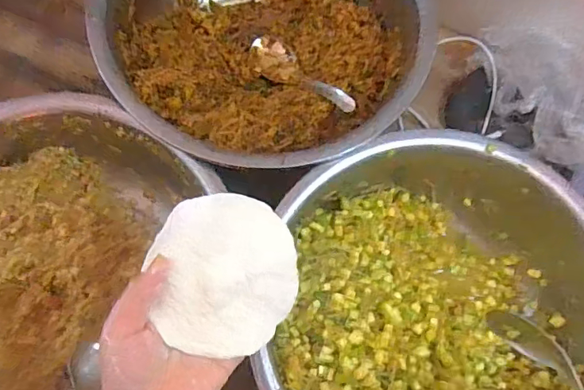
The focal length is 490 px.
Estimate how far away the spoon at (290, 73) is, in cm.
56.9
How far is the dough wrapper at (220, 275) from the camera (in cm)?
33.0
